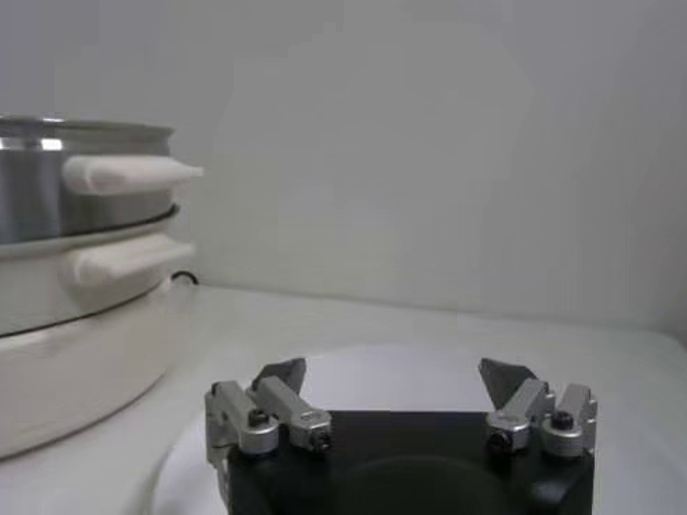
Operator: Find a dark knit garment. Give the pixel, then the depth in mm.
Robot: No dark knit garment in view, so I can't say.
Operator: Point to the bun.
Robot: I don't see a bun.
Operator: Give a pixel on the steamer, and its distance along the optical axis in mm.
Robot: 17,175, 277 millimetres
